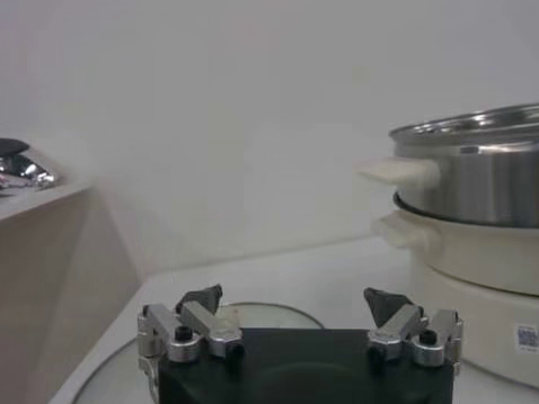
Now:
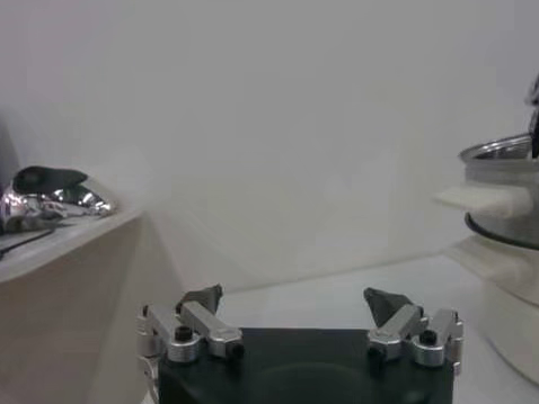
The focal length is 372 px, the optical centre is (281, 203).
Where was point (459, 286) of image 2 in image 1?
[397, 263]
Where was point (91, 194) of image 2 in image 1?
[34, 165]
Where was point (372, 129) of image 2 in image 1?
[323, 109]
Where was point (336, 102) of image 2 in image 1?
[288, 81]
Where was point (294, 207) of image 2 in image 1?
[245, 185]
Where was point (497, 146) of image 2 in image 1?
[428, 128]
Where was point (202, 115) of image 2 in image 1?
[152, 88]
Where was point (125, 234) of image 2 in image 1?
[72, 208]
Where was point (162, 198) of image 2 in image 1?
[111, 172]
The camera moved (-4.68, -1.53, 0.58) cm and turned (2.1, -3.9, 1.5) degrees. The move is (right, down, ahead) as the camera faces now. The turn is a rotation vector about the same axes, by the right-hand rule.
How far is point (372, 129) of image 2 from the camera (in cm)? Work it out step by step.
In image 1: (323, 109)
Lens distortion: small
Corrected for the turn = (323, 109) rotated by (-2.1, 3.9, -1.5) degrees = (346, 121)
Shift in x = 346 − 372 = -26 px
Pixels from centre = 346 − 281 = 65 px
Depth = (focal length × move right − pixels from centre × move ahead) ÷ shift = (372 × (-4.68) − 65 × 0.58) ÷ (-26) = (-1740.96 − 37.7) ÷ (-26) = -1778.66 ÷ (-26) = 68.4 cm
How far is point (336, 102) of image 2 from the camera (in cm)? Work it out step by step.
In image 1: (288, 81)
Lens distortion: small
Corrected for the turn = (288, 81) rotated by (-2.1, 3.9, -1.5) degrees = (310, 95)
Shift in x = 310 − 336 = -26 px
Pixels from centre = 310 − 281 = 29 px
Depth = (focal length × move right − pixels from centre × move ahead) ÷ shift = (372 × (-4.68) − 29 × 0.58) ÷ (-26) = (-1740.96 − 16.82) ÷ (-26) = -1757.78 ÷ (-26) = 67.6 cm
